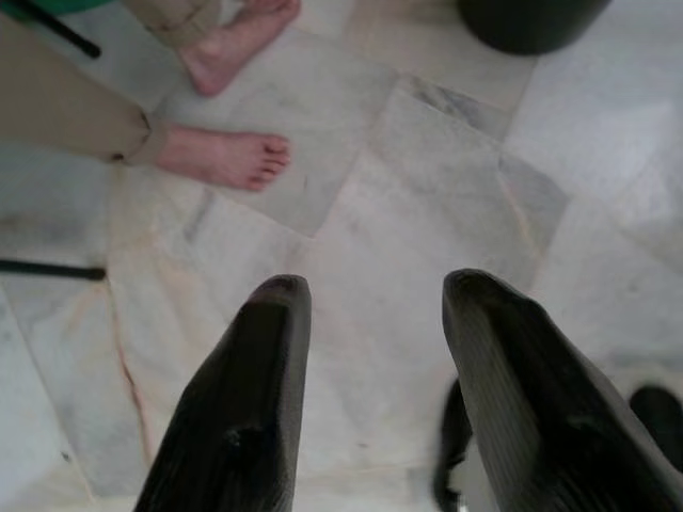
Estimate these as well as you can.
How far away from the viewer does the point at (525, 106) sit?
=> 0.683 m
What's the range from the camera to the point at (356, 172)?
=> 0.695 m
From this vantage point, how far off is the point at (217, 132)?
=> 0.683 m
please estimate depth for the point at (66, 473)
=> 0.685 m
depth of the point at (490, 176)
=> 0.672 m
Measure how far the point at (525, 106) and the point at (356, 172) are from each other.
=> 0.282 m
